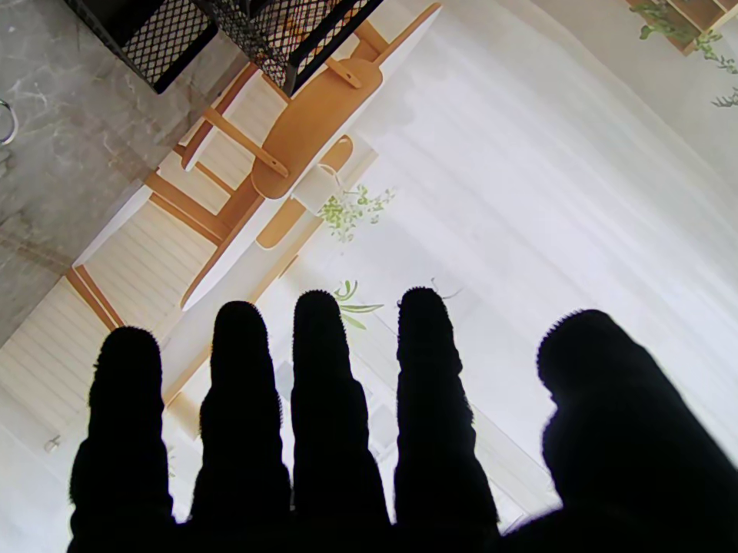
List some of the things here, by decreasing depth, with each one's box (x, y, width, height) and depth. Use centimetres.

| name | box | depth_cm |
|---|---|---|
| green potted plant | [332, 280, 52, 50] | 44.5 |
| green potted plant | [319, 184, 76, 59] | 43.9 |
| black mesh metal basket | [64, 0, 154, 94] | 23.4 |
| black mesh metal basket | [194, 0, 188, 96] | 20.1 |

